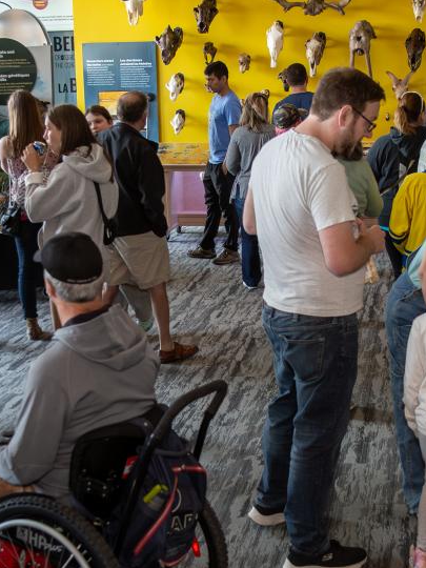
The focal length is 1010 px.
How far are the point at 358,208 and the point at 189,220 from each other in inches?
260

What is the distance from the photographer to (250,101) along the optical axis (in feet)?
25.4

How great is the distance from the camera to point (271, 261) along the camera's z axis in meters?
3.37

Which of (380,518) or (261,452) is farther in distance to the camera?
(261,452)

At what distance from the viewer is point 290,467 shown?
3.54m

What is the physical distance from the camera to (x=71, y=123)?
5.19 meters

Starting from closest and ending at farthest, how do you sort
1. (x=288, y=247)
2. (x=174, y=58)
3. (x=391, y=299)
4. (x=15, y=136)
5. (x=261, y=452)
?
(x=288, y=247), (x=391, y=299), (x=261, y=452), (x=15, y=136), (x=174, y=58)

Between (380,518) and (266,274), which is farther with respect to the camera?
(380,518)

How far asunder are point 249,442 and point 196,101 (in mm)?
6779

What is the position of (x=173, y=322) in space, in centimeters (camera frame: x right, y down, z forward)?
(-29, 28, 740)

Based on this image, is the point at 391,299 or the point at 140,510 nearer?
the point at 140,510

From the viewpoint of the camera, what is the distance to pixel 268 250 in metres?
3.39

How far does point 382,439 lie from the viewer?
16.2 feet

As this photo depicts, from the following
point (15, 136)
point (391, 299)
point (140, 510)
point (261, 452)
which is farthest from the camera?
point (15, 136)

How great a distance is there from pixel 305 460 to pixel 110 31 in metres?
8.58

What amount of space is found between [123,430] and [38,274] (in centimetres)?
444

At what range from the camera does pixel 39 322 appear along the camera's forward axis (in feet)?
24.3

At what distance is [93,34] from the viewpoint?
11299 mm

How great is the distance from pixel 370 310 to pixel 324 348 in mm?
4382

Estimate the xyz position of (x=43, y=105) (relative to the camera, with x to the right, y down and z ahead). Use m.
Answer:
(-1.14, -1.19, 6.99)

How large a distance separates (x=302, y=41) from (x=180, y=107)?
4.80 ft

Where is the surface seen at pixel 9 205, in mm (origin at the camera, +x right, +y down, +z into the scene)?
(-1345, -512, 6821)

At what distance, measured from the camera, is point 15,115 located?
19.3 feet
